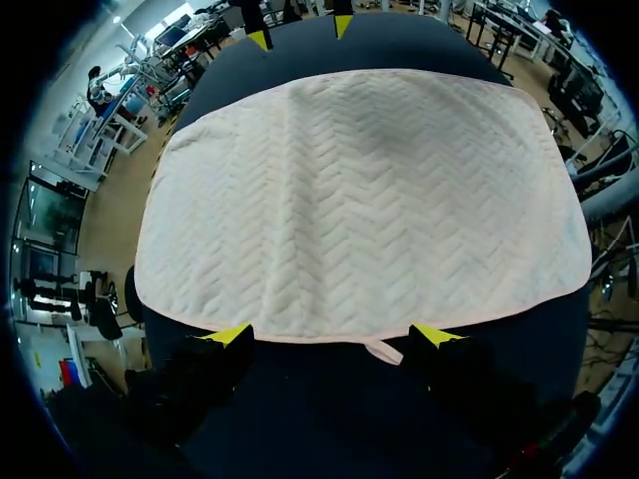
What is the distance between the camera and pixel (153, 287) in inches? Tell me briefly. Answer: I'd estimate 8.2 inches.
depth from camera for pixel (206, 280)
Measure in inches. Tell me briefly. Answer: I'd say 7.8 inches.
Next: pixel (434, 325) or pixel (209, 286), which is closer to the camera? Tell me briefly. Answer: Pixel (434, 325) is nearer the lens.
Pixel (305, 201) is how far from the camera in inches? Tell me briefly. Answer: The depth is 7.7 inches.
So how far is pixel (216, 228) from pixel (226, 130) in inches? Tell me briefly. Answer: ~6.0 inches
